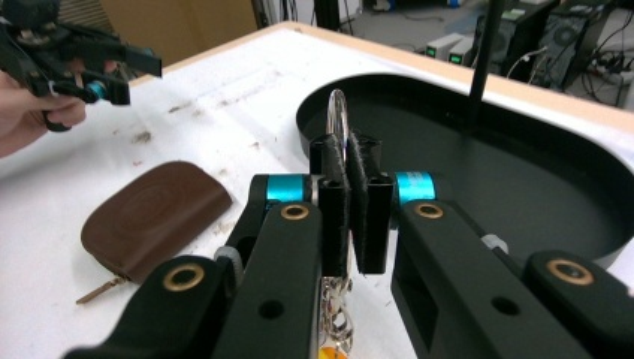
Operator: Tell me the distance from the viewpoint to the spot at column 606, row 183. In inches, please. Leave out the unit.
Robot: 9.7
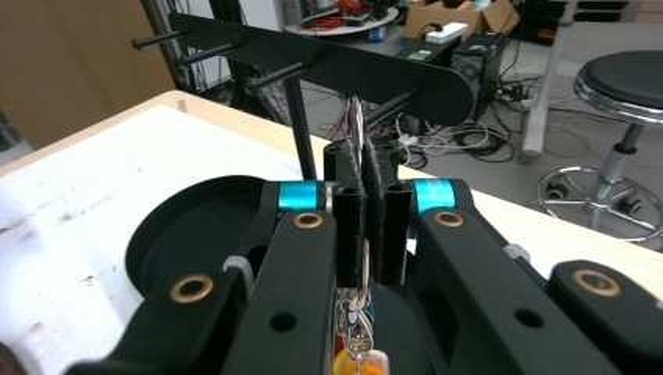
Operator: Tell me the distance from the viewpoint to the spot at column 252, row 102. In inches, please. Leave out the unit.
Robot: 57.1
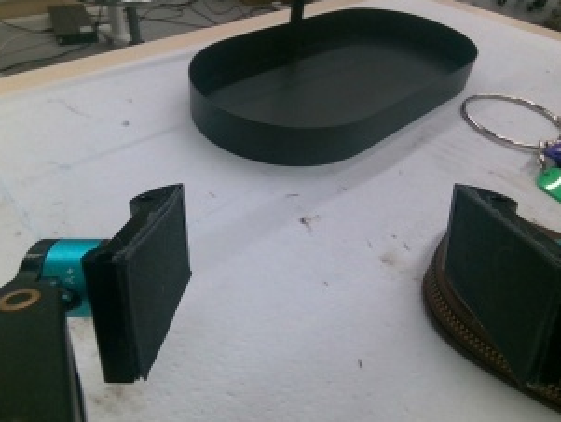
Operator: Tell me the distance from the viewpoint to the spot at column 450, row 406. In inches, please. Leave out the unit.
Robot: 6.4
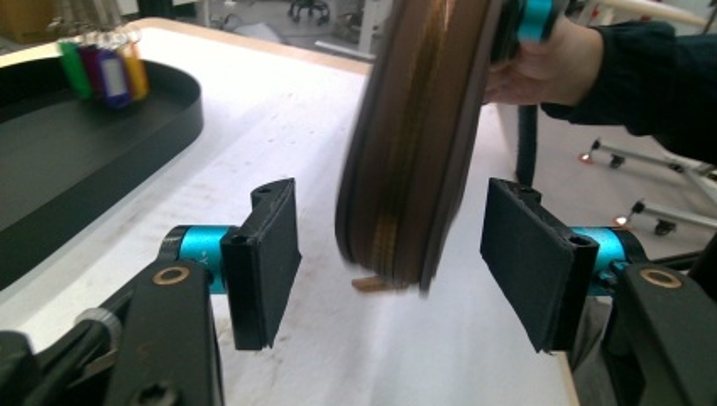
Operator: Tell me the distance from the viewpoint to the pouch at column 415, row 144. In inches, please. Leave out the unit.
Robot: 4.1
